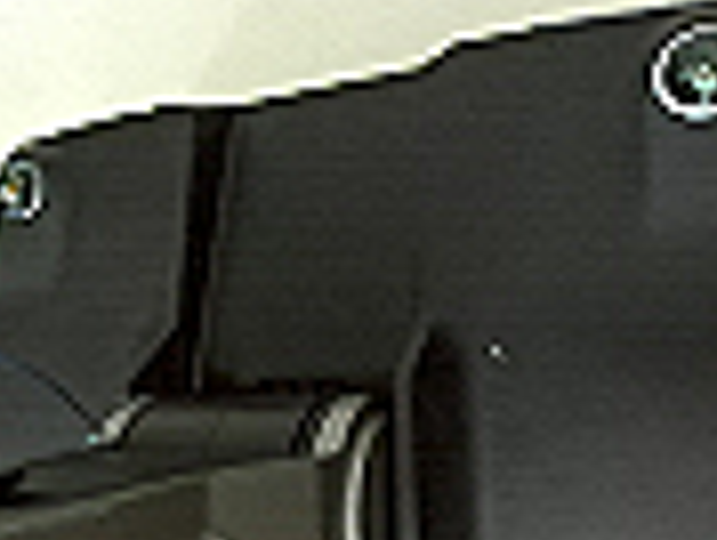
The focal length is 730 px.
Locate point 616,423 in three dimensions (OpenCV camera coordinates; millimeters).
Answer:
(144, 86, 405)

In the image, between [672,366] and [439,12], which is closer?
[672,366]

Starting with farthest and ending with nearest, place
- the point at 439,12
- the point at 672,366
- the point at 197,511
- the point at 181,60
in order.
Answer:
the point at 181,60
the point at 439,12
the point at 672,366
the point at 197,511

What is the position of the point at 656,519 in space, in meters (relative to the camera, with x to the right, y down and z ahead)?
(0.161, 0.135, 0.388)

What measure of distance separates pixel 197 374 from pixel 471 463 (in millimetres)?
235

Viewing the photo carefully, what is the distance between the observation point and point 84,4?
3.321ft

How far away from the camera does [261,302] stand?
556 millimetres

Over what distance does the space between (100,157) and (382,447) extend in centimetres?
37.2

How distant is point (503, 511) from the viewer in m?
0.41

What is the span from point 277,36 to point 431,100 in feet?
1.48

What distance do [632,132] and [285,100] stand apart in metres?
0.29

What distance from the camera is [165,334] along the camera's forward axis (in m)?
0.54

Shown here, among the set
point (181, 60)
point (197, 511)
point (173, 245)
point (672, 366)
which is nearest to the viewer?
point (197, 511)

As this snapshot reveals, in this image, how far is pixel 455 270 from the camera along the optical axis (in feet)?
1.48

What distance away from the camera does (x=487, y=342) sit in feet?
1.43

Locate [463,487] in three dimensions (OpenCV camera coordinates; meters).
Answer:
(0.061, 0.127, 0.422)

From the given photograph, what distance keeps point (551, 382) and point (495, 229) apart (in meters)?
0.10

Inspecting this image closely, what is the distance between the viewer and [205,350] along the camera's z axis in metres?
0.56

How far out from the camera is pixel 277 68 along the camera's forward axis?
0.87 meters

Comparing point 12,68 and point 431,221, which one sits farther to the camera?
point 12,68

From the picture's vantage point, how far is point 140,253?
1.887ft

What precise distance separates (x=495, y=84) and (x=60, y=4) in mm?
798

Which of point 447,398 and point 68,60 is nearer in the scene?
point 447,398
